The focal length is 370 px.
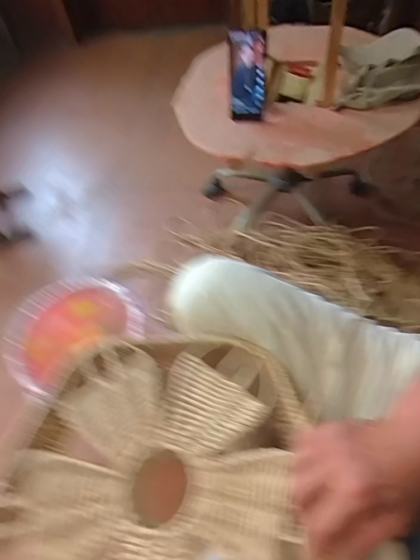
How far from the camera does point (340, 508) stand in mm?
305

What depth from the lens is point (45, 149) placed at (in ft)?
4.670

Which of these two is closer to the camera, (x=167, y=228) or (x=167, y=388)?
(x=167, y=388)

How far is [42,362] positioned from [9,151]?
1.080 m

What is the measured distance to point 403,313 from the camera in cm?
83.8

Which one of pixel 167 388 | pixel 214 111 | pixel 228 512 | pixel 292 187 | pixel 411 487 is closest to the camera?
pixel 411 487

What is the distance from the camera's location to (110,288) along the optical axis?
75.1 cm

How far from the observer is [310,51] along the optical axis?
91.8 cm

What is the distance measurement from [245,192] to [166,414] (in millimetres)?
873

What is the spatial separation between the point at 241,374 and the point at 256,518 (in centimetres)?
14.6

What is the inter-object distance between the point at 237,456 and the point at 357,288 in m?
0.588

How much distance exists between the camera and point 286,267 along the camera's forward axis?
97.9 cm

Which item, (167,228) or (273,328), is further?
(167,228)

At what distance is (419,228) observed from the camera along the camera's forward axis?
3.487 feet

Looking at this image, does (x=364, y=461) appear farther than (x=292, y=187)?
No

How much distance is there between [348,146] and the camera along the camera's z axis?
0.742 m

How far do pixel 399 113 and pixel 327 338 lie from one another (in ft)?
1.892

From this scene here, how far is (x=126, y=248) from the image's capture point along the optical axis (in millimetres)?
1103

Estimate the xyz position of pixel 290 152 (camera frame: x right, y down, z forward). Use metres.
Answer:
(0.160, -0.253, 0.725)

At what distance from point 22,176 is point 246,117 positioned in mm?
1082

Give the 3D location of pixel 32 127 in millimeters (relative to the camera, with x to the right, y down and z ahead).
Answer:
(-678, -582, 1397)

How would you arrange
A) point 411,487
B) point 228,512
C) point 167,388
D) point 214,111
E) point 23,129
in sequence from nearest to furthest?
1. point 411,487
2. point 228,512
3. point 167,388
4. point 214,111
5. point 23,129

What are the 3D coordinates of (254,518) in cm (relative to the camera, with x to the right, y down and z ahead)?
(4.4, 23.5, 35.9)
